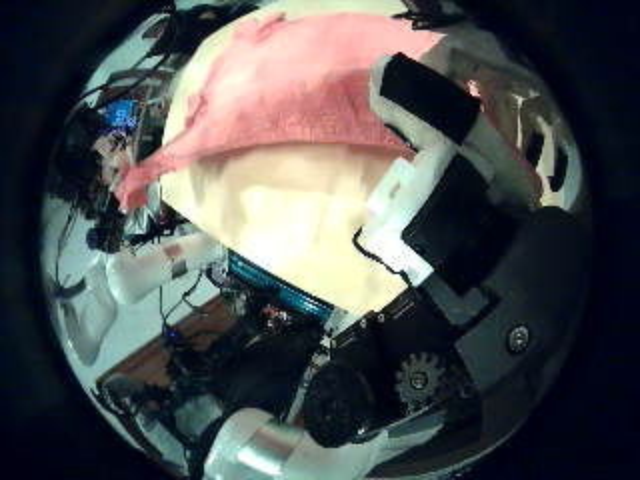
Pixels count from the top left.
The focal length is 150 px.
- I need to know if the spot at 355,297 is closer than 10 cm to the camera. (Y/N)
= N
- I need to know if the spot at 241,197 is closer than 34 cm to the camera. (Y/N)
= Y
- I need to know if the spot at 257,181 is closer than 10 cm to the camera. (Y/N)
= N
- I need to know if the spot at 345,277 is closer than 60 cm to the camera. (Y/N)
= Y
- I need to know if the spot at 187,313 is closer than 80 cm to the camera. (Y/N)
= N
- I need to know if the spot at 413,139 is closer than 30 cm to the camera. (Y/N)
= Y
